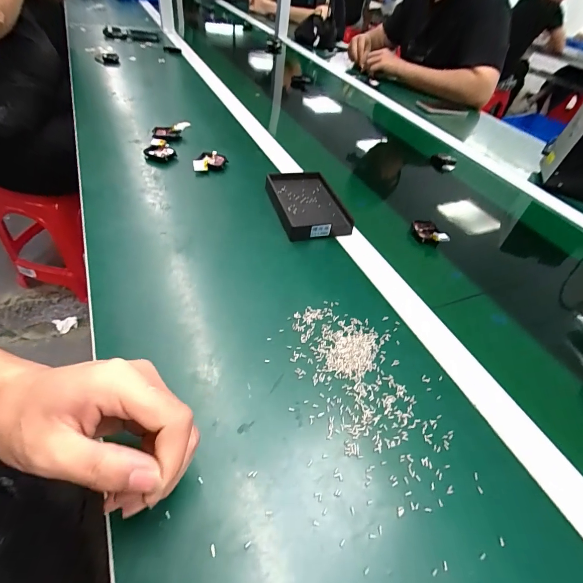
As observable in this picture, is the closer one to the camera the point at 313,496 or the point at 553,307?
the point at 313,496

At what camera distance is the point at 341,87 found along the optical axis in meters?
1.09

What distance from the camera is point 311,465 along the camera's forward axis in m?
0.25

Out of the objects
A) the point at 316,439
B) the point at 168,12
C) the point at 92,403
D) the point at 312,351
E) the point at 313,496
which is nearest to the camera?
the point at 92,403

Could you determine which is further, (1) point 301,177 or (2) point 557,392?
(1) point 301,177

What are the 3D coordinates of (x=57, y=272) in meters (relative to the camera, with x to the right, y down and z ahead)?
(-0.781, -0.065, 1.098)

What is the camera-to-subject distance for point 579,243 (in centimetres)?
65.7

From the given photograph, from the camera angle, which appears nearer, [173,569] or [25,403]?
[25,403]

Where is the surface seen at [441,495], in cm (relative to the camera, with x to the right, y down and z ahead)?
(11.1, 15.1, 24.4)

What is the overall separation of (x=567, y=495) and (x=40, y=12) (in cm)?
133.7

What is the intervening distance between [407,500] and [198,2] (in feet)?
7.68

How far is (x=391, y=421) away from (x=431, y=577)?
0.327ft

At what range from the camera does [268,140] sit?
657 millimetres

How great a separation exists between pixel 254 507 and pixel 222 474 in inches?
1.24

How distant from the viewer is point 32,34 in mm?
752

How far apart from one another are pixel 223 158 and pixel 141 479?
490mm

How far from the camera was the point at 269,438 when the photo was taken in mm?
259

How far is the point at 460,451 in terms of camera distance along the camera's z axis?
10.57 inches

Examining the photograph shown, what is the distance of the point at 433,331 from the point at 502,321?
0.10 meters

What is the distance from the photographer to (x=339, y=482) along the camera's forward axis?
243mm

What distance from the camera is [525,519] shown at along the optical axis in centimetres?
23.9

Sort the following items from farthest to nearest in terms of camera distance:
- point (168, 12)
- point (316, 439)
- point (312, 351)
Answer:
point (168, 12) > point (312, 351) > point (316, 439)

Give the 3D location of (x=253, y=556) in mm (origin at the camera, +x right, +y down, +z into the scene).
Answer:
(-24, 168, 208)
